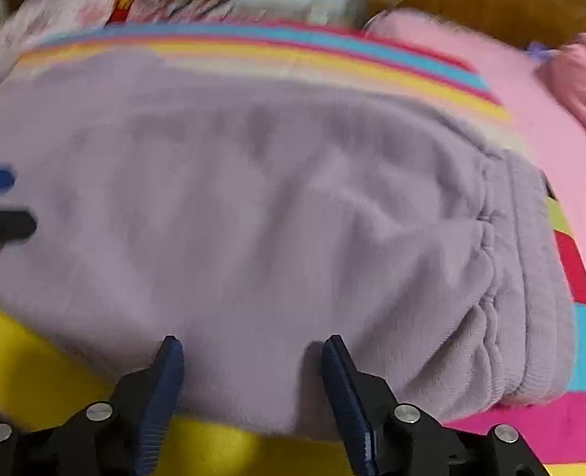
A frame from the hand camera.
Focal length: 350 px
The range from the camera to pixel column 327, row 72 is 35 cm.
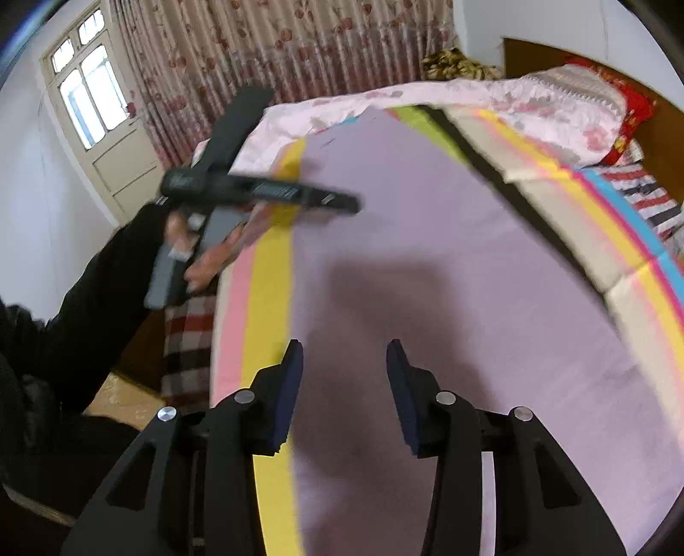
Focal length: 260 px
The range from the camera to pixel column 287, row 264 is 27 cm.
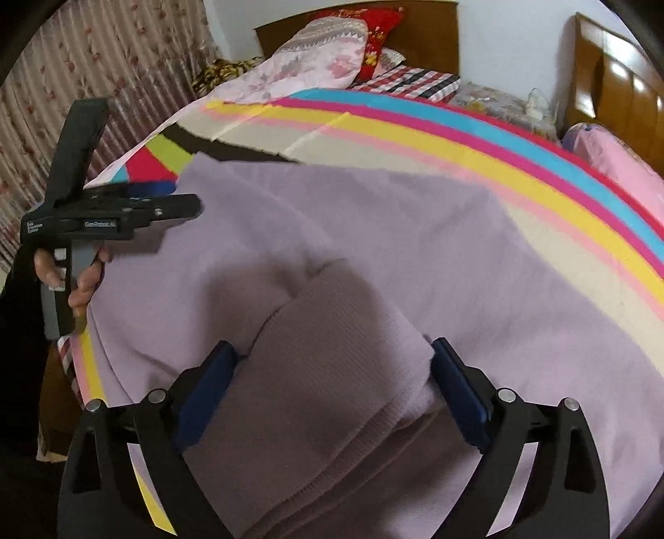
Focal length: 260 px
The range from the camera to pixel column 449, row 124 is 29 cm.
